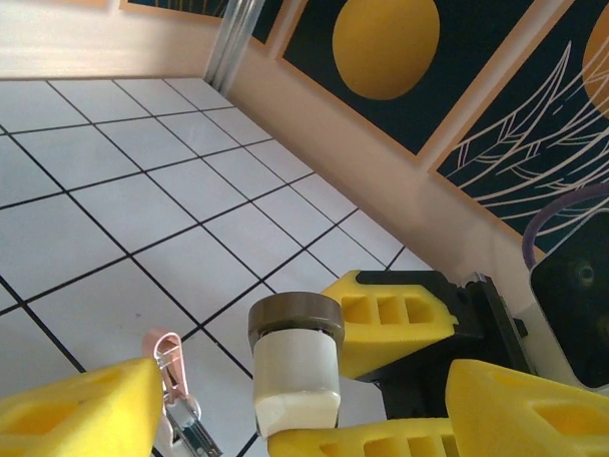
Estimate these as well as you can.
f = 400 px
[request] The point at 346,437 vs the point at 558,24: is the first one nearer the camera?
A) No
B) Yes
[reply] B
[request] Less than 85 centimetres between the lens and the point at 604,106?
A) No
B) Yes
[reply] B
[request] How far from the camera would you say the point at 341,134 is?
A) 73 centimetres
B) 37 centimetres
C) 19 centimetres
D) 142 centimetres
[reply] A
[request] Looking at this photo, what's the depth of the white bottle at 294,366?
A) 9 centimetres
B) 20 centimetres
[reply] A
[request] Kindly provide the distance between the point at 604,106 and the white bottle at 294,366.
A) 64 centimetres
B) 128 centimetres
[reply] A
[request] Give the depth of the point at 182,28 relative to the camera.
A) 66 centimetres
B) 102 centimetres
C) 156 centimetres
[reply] A
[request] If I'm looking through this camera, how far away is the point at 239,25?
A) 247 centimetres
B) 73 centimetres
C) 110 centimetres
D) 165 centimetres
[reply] B
